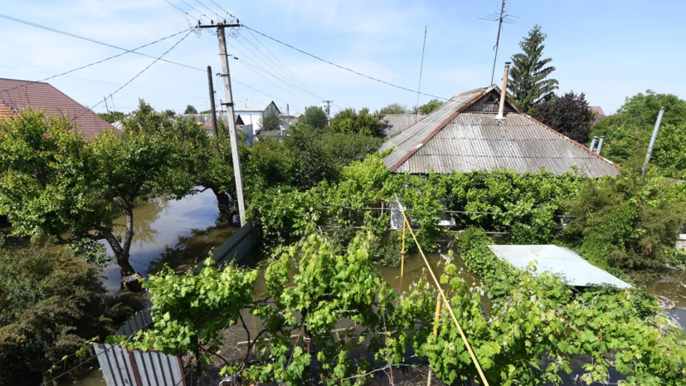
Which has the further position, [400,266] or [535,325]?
[400,266]

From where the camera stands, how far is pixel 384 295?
388 centimetres

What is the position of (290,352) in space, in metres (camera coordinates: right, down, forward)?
(-0.96, 2.91, 5.32)

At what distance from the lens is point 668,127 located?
1852 cm

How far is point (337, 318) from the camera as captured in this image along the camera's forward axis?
12.6 feet

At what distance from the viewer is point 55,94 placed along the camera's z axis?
18062 mm

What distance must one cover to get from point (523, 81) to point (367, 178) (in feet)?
97.1

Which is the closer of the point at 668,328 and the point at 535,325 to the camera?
the point at 535,325

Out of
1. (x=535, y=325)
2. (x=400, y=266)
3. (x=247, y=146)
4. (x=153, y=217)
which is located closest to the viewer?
(x=535, y=325)

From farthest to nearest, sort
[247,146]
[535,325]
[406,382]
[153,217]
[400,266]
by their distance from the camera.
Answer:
[153,217] → [247,146] → [400,266] → [406,382] → [535,325]

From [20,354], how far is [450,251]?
710 centimetres

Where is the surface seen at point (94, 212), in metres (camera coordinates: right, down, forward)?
(-5.55, 0.43, 6.49)

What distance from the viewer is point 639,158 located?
9.63 metres

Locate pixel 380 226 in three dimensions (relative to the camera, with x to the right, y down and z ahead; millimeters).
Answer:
(1221, 1085, 9516)

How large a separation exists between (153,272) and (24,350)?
4160 millimetres

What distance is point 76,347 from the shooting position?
5148 mm

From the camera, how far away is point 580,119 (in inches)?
956

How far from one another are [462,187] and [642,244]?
490 centimetres

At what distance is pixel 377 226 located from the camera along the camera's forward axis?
955 centimetres

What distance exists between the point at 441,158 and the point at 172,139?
34.8 ft

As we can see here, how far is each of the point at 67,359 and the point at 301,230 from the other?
18.0 ft

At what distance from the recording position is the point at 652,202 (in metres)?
7.97

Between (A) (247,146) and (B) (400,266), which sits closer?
(B) (400,266)
